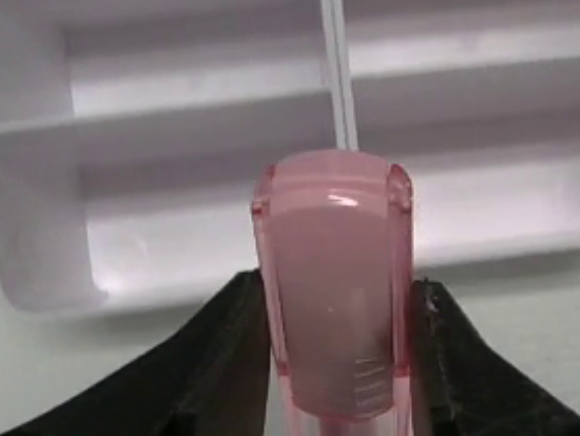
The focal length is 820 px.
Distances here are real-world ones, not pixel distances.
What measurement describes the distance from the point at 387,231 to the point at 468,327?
0.085 feet

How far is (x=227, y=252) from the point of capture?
286 millimetres

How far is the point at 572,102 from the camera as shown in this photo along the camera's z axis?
268 millimetres

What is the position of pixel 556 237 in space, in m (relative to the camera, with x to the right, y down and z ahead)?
(0.091, 0.007, 0.270)

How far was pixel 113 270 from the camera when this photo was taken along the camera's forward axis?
0.289 metres

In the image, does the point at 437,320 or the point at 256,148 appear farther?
the point at 256,148

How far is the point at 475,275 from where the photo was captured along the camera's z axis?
0.283 metres

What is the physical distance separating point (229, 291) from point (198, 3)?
0.164m

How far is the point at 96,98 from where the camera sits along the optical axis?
0.290 metres

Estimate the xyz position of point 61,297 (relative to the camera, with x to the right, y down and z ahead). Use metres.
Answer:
(-0.066, 0.023, 0.247)

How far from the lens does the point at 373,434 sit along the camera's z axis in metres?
0.155

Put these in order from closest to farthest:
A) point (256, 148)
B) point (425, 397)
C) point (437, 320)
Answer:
point (425, 397) < point (437, 320) < point (256, 148)

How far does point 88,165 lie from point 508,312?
0.151 m

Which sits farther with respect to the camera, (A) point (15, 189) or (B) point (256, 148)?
(B) point (256, 148)

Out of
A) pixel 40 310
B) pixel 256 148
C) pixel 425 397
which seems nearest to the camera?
pixel 425 397

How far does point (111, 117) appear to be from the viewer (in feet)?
0.665

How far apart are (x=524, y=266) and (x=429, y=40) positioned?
0.284 feet

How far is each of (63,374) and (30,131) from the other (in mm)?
116

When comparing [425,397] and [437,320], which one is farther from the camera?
[437,320]

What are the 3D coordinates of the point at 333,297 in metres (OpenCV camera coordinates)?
(0.008, 0.014, 0.141)

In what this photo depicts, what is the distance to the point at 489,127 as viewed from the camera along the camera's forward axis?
0.280 meters

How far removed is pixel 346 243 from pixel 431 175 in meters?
0.153

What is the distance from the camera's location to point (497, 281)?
0.282 meters
